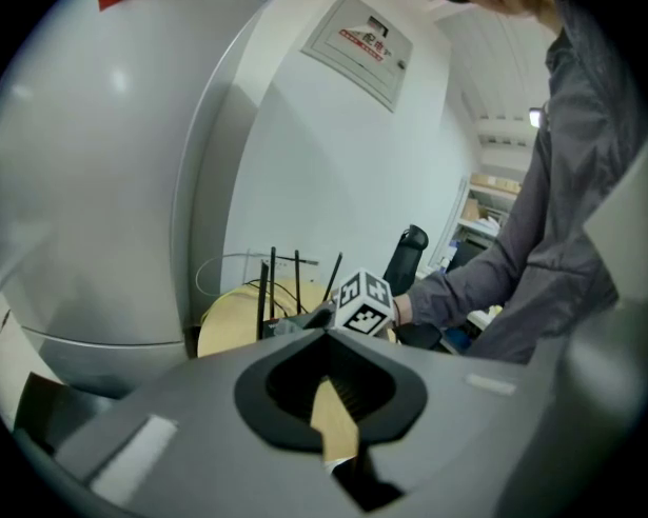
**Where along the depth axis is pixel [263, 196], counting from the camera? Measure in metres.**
0.516 metres

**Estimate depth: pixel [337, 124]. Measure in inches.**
19.2 inches

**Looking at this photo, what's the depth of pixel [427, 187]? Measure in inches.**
42.1 inches

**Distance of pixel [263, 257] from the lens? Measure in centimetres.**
61.2 centimetres

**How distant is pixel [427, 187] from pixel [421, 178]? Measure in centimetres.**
42.2 centimetres

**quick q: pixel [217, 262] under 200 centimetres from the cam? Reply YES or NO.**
YES

